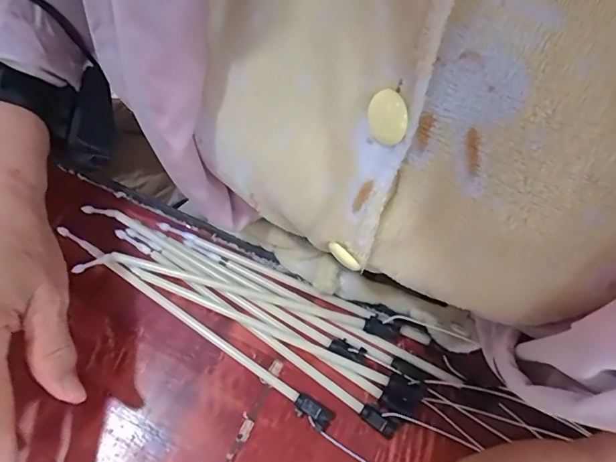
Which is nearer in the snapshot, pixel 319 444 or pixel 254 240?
pixel 319 444

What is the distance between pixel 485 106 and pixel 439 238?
6.1 centimetres

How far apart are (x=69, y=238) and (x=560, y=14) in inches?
12.87

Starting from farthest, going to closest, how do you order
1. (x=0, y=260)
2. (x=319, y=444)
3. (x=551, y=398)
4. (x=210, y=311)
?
(x=210, y=311)
(x=319, y=444)
(x=0, y=260)
(x=551, y=398)

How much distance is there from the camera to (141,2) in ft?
0.585

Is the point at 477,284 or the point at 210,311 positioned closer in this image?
the point at 477,284

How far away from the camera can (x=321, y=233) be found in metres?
0.254

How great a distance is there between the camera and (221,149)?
244 millimetres

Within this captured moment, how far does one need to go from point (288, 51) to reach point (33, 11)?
19.3 cm

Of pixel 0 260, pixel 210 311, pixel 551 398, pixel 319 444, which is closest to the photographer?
pixel 551 398

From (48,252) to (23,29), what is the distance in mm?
136

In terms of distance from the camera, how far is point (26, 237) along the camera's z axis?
10.07 inches

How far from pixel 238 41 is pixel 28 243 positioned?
0.498 feet

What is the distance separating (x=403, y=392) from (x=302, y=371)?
0.066 m

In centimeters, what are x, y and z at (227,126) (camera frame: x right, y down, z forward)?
(-3.9, -5.1, 23.6)

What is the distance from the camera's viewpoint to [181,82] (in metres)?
0.209

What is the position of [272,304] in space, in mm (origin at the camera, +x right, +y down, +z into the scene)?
(-24, 50, 329)

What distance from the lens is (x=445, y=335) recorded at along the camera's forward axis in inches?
12.32

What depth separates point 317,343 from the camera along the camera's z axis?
0.320 meters

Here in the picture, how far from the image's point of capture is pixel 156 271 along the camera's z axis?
338mm

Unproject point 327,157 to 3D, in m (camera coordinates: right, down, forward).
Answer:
(0.009, -0.034, 0.225)

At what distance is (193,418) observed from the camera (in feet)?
1.000

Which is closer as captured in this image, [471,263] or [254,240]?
[471,263]
